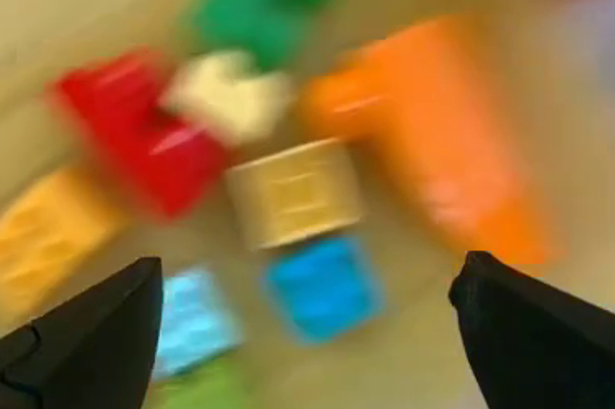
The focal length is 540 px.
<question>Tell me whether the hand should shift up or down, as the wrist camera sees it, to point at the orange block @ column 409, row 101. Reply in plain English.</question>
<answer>In this camera frame, the fingers aim at the orange block @ column 409, row 101 once they move up.</answer>
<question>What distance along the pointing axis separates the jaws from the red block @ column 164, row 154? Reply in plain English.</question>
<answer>Along the tool axis, the red block @ column 164, row 154 sits beyond the tool tip by 85 millimeters.</answer>
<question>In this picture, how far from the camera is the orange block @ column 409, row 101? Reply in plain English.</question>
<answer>The camera depth at the orange block @ column 409, row 101 is 187 millimeters.</answer>
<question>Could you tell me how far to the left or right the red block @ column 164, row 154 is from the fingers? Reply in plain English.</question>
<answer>Seen from the wrist camera, the red block @ column 164, row 154 is offset from the fingertips by 44 millimeters to the left.</answer>
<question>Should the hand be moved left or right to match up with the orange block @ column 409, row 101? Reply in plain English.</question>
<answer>The side of the gripper that the orange block @ column 409, row 101 is on is the right.</answer>
